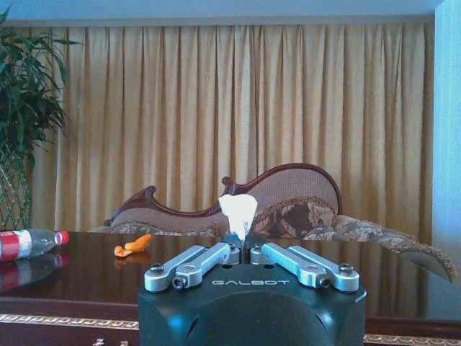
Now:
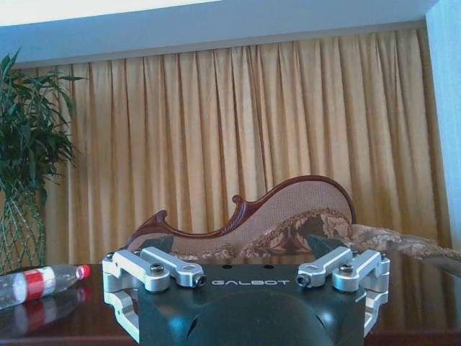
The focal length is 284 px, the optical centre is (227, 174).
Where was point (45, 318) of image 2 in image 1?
[19, 280]
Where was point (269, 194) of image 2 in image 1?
[259, 178]
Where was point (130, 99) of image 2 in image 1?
[127, 70]
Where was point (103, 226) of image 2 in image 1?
[91, 197]
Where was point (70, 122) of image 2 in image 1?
[63, 88]
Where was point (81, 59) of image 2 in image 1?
[77, 23]
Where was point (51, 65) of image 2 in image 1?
[45, 26]
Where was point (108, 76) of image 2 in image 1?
[105, 44]
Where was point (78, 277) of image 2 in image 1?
[57, 242]
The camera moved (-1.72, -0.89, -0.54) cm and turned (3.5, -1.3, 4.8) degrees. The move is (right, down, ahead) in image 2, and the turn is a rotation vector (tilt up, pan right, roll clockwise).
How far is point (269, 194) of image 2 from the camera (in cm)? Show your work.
In image 1: (259, 178)
Lens distortion: small
Corrected for the turn = (259, 178) rotated by (-3.5, 1.3, -4.8) degrees = (267, 192)
Shift in x = 267 - 269 = -2 px, too small to triangulate
Depth by eye ≈ 204.4 cm
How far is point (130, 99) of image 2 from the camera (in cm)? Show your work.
In image 1: (127, 70)
Lens distortion: small
Corrected for the turn = (127, 70) rotated by (-3.5, 1.3, -4.8) degrees = (129, 98)
Shift in x = 129 - 130 = -1 px, too small to triangulate
Depth by eye ≈ 269.4 cm
